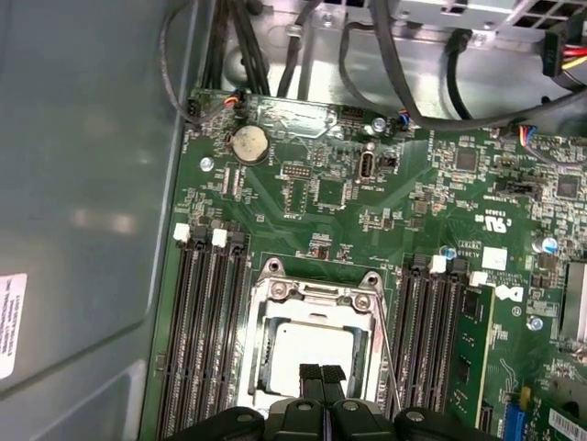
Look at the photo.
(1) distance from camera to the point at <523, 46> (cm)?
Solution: around 22.1 centimeters
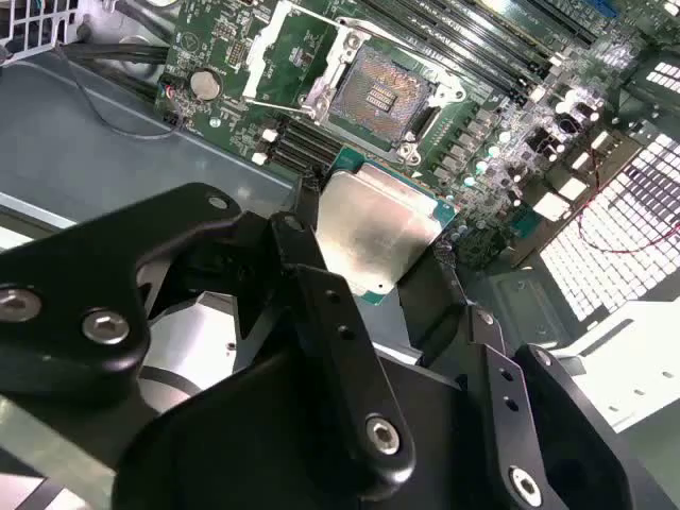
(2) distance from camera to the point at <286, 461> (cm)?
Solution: around 6.3 centimeters
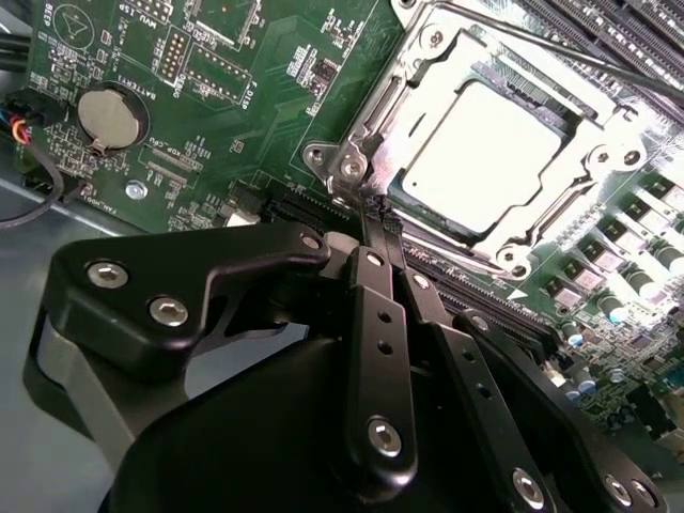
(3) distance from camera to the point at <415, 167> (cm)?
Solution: around 14.2 centimeters
